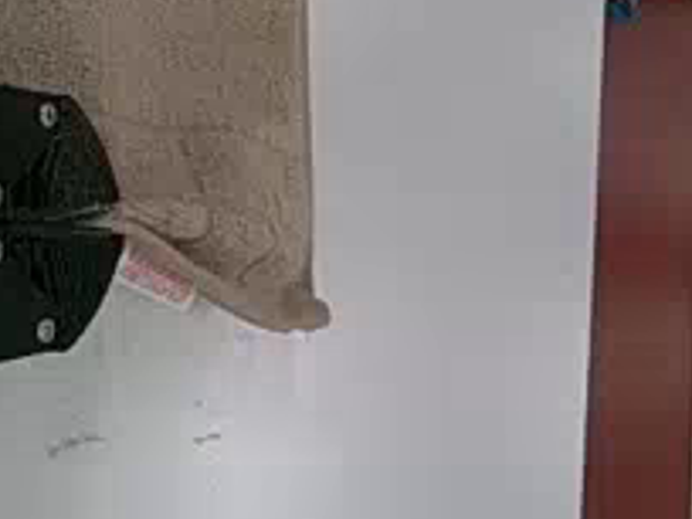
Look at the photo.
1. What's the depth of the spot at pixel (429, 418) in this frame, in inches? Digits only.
13.6
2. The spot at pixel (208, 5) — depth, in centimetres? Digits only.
25.1
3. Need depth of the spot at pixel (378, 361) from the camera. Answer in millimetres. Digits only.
322
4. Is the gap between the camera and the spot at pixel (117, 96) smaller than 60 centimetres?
Yes
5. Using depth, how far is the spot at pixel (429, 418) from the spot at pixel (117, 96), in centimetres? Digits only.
20.4
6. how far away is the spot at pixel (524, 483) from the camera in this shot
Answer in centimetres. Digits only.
40.3
